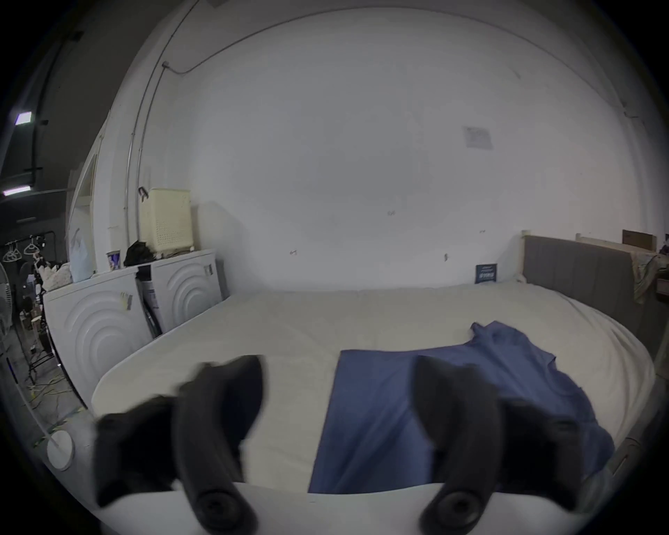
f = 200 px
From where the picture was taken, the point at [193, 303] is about 41.0 inches away.
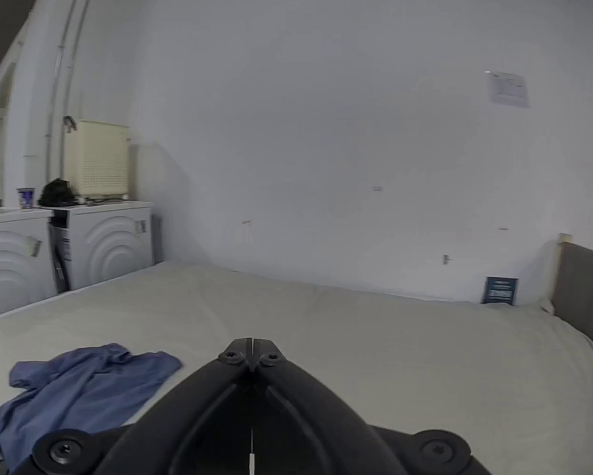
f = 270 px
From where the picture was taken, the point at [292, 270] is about 52.7 inches away.
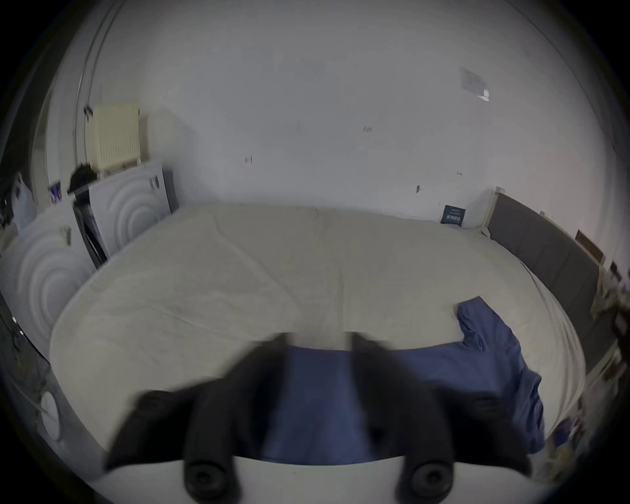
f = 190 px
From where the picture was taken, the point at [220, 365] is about 10.7 inches away.
